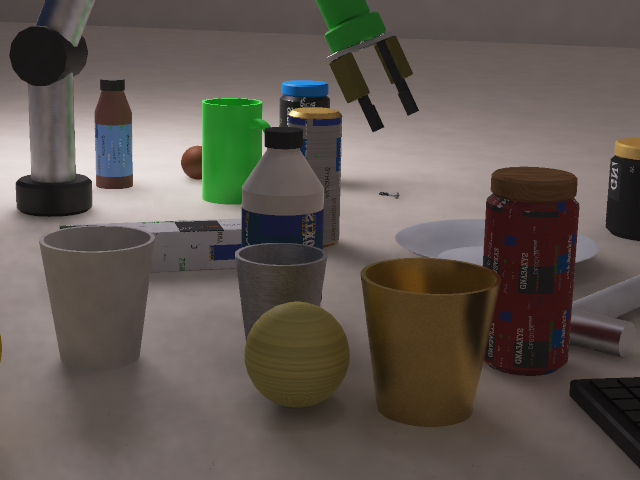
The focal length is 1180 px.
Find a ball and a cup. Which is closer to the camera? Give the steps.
Ball: pixel (192, 162), depth ≈ 148.3 cm
Cup: pixel (98, 292), depth ≈ 80.2 cm
Comparison: 80.2 < 148.3
Closer to the camera: cup
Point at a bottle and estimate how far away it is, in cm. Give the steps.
Position in the image: (113, 136)
Edges: (112, 78), (114, 188)
Span in the image = √((114 - 112)² + (188 - 78)²) = 110 px
Real span ≈ 13.2 cm
Distance = focal length × real span / span in the image = 1180 × 13.2 / 110 = 141.6 cm
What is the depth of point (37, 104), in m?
1.269
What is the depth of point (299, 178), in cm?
90.5
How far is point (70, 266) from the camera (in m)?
0.796
